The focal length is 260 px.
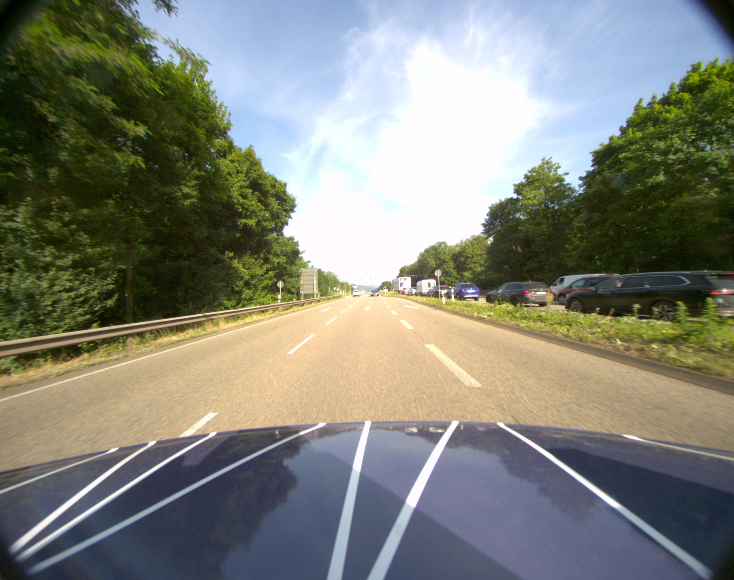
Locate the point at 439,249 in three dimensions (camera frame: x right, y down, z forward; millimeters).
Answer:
(21519, -13103, 77630)

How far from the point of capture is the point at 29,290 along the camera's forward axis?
6.49 metres

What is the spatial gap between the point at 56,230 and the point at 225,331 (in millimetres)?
6053

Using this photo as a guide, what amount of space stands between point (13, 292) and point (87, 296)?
1.36 m

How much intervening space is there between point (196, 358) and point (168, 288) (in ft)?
38.8

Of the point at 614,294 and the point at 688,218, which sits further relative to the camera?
the point at 688,218

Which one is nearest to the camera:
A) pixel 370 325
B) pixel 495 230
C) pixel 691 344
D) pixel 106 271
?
pixel 691 344

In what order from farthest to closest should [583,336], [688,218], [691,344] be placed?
[688,218], [583,336], [691,344]

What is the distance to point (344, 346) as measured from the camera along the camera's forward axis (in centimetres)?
779

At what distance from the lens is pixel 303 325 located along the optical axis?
1287 centimetres

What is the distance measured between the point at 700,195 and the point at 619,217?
398 cm

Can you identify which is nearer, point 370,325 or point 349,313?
point 370,325

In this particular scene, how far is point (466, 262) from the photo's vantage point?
67518mm

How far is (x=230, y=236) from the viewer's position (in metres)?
16.8

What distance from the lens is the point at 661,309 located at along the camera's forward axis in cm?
708

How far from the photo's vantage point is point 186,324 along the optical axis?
31.7 ft

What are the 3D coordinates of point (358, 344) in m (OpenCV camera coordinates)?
(-0.31, 1.60, 7.99)

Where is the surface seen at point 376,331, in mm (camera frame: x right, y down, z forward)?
(310, 1537, 10207)

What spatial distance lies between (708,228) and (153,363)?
2635 cm

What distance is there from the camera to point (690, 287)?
6535mm

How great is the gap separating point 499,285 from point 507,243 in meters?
10.5

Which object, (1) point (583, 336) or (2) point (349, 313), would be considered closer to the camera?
(1) point (583, 336)

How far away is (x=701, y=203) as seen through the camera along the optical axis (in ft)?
48.0
